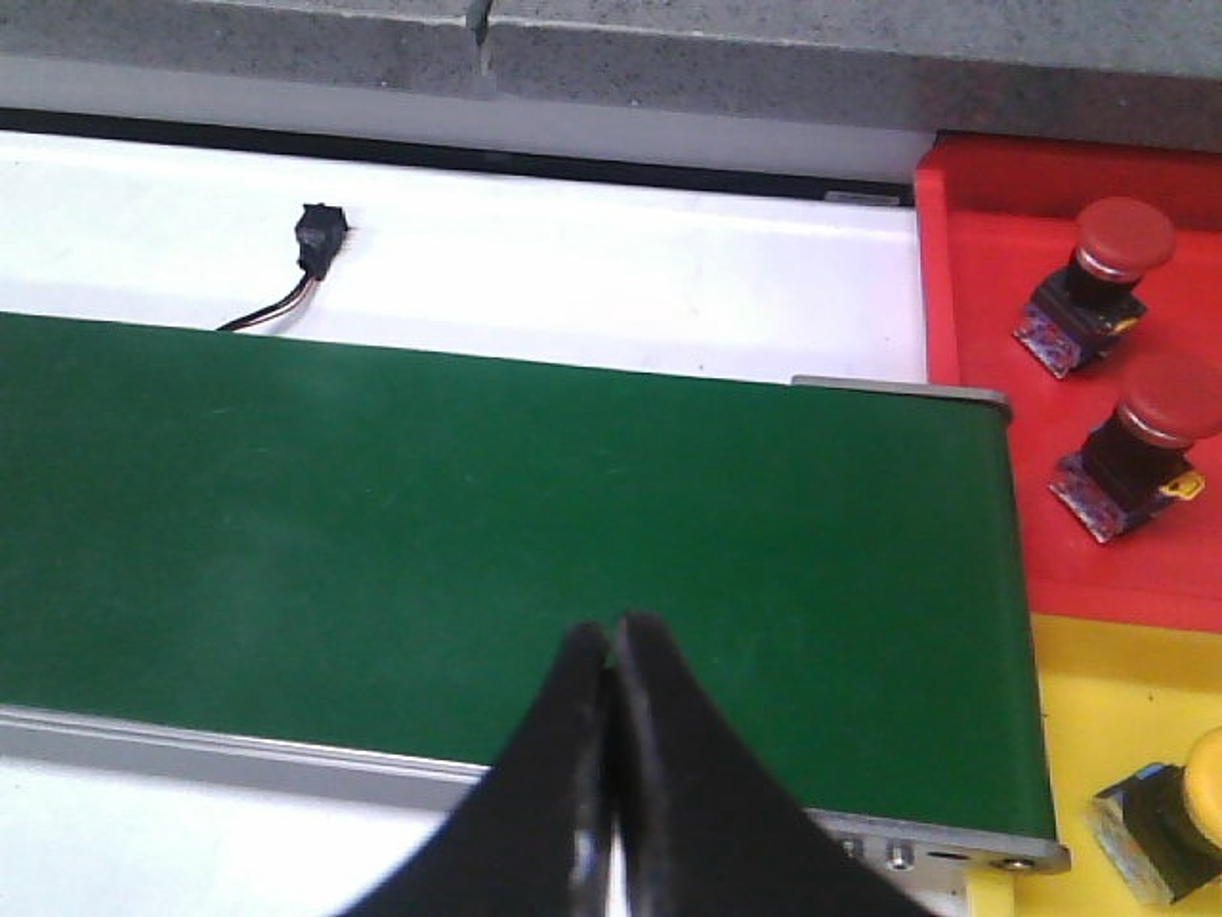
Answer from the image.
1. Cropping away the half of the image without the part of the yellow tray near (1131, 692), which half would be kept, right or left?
right
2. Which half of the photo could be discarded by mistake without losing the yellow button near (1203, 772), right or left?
left
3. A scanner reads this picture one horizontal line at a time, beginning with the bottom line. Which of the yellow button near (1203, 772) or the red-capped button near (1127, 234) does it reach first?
the yellow button
